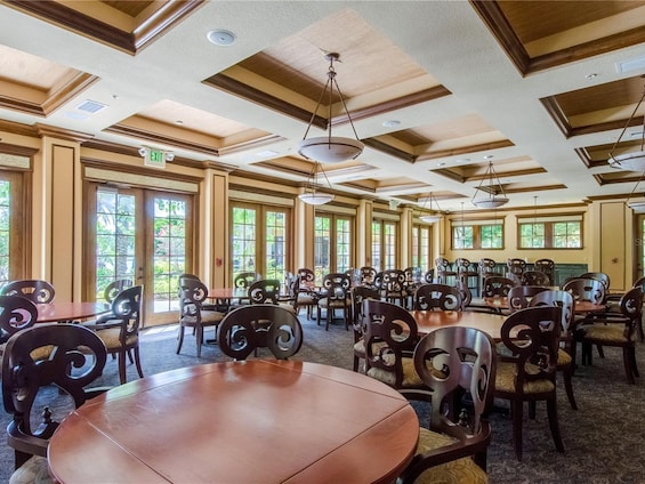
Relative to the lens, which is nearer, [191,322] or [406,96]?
[406,96]

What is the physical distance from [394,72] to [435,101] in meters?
0.46

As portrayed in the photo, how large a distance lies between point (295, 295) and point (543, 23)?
4078 mm

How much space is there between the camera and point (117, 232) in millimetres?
5447

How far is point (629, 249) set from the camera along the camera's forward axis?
956 centimetres

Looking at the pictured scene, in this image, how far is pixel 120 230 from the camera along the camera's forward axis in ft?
18.0

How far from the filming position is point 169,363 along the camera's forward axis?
415 cm

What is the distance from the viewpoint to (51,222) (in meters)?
4.45

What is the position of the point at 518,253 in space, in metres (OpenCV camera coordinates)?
(6.02, 0.37, 12.21)

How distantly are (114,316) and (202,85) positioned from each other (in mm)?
2202

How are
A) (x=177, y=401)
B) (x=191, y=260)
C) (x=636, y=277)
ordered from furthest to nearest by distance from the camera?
(x=636, y=277), (x=191, y=260), (x=177, y=401)

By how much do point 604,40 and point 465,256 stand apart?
36.1 feet

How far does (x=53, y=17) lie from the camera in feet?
7.64

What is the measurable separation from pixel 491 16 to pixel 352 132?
7.22ft

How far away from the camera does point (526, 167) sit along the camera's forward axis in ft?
23.4

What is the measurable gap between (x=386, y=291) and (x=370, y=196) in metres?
3.45

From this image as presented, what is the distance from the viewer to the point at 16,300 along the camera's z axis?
278 cm

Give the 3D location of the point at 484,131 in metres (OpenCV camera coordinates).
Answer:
(2.16, -1.47, 5.29)

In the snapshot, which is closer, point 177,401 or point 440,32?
point 177,401

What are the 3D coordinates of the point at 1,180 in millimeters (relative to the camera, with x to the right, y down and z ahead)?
(-3683, -700, 4379)

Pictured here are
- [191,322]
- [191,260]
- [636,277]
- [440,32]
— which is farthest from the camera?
[636,277]

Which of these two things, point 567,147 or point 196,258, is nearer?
point 567,147

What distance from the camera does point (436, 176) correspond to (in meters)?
7.12
